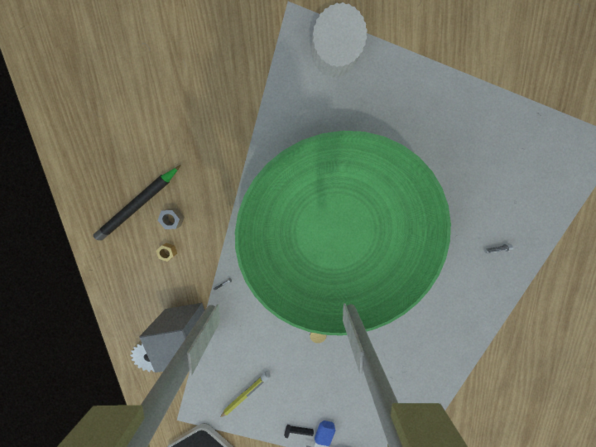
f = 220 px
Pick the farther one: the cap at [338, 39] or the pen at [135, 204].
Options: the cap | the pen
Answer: the pen
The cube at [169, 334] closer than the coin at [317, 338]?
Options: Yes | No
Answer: Yes
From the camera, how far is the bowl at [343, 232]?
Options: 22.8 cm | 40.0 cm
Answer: 22.8 cm
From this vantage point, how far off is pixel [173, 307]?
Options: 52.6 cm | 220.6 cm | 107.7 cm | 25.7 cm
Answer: 25.7 cm
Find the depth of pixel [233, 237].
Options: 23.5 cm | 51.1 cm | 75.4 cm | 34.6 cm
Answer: 23.5 cm
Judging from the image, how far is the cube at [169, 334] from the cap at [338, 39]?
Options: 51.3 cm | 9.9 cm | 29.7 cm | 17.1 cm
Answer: 29.7 cm
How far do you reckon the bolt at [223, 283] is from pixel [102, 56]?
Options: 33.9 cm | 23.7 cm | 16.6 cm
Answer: 23.7 cm
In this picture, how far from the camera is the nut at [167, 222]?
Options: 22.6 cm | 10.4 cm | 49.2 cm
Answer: 22.6 cm
